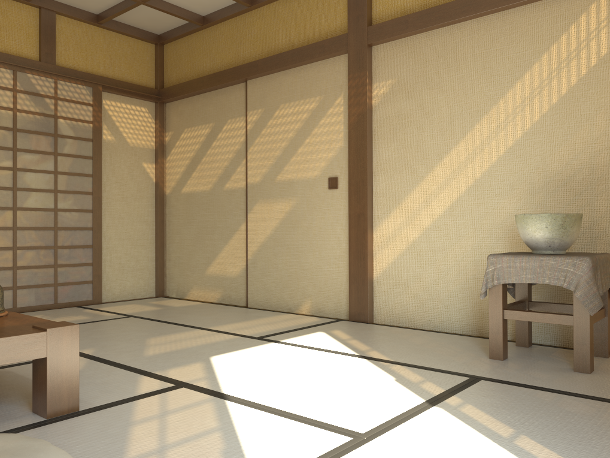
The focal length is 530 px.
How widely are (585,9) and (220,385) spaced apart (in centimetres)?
309

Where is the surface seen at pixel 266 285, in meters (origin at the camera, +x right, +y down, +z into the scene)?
(-0.37, 0.53, 5.06)

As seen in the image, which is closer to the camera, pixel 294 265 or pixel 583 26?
pixel 583 26

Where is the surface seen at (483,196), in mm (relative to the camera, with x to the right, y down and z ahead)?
(1246, -227, 3695)

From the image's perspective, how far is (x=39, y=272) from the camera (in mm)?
5015

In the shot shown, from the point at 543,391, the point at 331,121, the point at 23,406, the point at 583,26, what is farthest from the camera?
the point at 331,121

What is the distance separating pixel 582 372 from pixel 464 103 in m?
1.97

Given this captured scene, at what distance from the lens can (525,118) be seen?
352 cm

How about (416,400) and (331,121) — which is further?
(331,121)

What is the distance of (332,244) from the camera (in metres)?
4.55

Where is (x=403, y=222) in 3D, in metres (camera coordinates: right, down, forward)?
(0.76, -0.05, 4.11)

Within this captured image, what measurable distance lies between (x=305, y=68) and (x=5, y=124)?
2752mm

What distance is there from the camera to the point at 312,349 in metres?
3.28

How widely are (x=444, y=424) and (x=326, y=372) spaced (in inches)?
33.3

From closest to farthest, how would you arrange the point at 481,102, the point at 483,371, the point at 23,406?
the point at 23,406 → the point at 483,371 → the point at 481,102

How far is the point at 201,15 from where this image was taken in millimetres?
5538

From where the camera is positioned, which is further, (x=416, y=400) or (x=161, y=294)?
(x=161, y=294)

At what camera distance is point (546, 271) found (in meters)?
2.80

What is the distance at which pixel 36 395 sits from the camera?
2.11m

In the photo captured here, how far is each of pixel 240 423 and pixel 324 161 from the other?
2.95 m

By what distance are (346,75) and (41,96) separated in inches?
114

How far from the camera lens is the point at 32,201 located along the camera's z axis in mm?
4968

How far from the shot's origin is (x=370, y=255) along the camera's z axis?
13.9 feet
